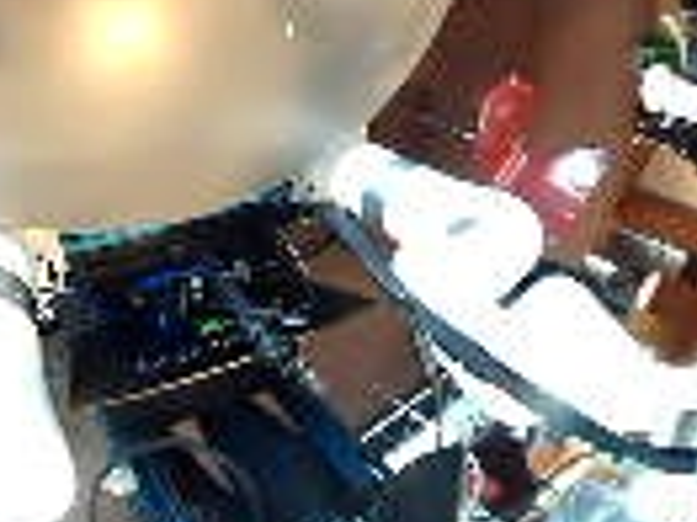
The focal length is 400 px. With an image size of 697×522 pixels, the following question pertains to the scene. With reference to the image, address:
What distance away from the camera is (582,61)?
9.250ft

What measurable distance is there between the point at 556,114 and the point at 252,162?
10.134ft

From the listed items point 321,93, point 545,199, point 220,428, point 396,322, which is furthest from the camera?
point 396,322

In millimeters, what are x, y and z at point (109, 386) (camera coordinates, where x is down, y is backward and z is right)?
(148, -390, -235)

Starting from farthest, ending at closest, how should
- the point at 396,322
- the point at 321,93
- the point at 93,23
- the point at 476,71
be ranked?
the point at 396,322 → the point at 476,71 → the point at 321,93 → the point at 93,23

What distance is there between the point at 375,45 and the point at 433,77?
1400 millimetres

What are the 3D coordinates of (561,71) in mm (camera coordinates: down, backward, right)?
(-1229, -2588, 1617)

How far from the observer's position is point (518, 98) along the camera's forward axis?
1478 mm

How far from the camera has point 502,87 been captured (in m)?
1.374

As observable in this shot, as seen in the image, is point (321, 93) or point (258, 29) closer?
point (258, 29)

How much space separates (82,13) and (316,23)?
0.242 metres

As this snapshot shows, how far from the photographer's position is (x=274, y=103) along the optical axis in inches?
15.70

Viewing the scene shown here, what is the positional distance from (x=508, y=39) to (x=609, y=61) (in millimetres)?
2304

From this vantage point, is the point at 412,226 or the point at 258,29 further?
the point at 412,226

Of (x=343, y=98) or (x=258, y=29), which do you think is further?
(x=343, y=98)

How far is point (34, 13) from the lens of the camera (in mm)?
208

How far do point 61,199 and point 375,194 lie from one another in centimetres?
34.2

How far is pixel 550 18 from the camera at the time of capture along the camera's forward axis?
2.165 metres

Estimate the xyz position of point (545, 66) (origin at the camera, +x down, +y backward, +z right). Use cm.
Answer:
(-117.0, -237.4, 137.1)

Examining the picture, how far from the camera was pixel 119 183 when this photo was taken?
34.1cm

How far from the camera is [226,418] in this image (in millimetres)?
808

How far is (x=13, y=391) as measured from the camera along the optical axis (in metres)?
0.203

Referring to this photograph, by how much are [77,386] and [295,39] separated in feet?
1.446
